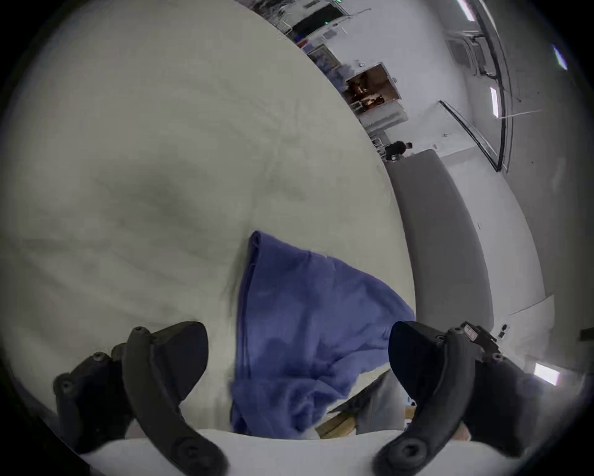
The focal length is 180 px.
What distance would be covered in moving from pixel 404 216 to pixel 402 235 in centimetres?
29.0

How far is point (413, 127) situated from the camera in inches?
217.89

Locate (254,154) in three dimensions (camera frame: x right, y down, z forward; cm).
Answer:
(-4.4, -8.6, 16.4)

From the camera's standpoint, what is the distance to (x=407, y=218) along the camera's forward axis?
3.577 ft

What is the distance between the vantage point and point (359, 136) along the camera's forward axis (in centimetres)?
73.1

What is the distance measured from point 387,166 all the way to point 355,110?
6619 millimetres

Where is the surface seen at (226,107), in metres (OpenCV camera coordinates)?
(-0.078, -0.144, 0.148)

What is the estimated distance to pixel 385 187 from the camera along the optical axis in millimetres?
876

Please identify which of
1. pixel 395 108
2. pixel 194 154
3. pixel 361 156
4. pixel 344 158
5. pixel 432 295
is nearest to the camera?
pixel 194 154

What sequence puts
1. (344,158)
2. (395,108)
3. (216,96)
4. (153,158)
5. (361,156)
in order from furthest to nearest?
(395,108) > (361,156) > (344,158) > (216,96) > (153,158)

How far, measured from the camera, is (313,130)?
304 mm

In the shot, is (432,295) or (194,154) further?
(432,295)

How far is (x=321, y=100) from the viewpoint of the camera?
0.450 metres

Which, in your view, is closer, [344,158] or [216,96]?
[216,96]

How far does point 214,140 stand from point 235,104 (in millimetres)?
74

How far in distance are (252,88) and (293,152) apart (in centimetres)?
12.2

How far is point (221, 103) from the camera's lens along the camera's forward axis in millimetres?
144

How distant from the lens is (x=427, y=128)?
5353 millimetres

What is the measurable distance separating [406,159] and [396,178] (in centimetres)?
24.0

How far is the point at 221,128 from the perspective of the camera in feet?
0.457

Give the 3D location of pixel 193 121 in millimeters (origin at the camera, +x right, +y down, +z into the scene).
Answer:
(-92, -104, 117)

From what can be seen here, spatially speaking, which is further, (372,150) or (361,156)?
(372,150)

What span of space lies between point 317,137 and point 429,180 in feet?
4.067
